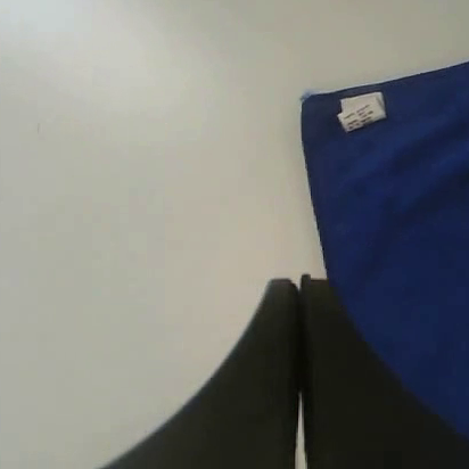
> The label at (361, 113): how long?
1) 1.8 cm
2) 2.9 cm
2
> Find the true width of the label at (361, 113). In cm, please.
1.9 cm
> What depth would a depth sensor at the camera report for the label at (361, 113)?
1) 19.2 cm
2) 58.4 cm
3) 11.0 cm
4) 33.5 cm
4
